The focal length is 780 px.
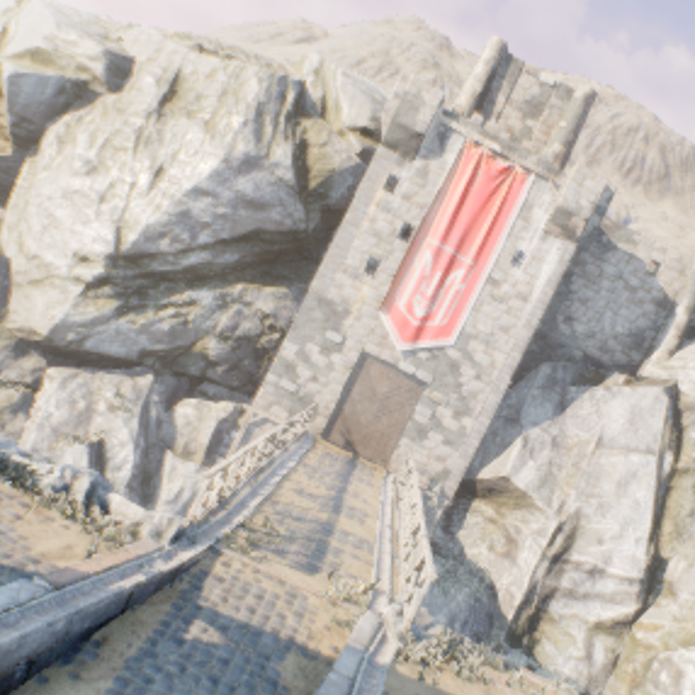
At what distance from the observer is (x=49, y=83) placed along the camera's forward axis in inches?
1403

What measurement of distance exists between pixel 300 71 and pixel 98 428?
60.3 ft

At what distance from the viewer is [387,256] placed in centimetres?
3208

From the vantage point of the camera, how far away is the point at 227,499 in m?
17.3

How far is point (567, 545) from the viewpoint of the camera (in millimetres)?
29643

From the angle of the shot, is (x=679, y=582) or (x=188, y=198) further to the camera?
(x=188, y=198)

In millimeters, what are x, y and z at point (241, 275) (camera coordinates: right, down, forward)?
(-4202, -2947, 33886)

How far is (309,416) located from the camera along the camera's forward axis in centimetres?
3093

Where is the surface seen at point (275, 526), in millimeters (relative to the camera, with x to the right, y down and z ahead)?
(-1448, 3867, 16950)

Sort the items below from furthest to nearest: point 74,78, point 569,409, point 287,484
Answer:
point 74,78, point 569,409, point 287,484

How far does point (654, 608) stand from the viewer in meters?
27.3

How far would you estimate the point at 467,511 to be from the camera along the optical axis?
106ft

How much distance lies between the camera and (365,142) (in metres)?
35.6

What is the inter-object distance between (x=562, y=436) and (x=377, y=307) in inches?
378

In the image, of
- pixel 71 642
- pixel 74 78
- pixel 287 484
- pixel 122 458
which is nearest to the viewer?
pixel 71 642

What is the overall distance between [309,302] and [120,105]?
12179mm

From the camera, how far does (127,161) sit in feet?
110

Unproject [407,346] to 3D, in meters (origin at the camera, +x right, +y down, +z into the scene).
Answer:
(2.58, -0.02, 31.78)

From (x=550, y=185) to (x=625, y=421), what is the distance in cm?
1038

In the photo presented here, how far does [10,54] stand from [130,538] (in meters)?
30.5

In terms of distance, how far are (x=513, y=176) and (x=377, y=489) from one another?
14154 millimetres

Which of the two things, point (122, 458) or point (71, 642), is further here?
point (122, 458)

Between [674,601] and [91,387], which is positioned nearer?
[674,601]
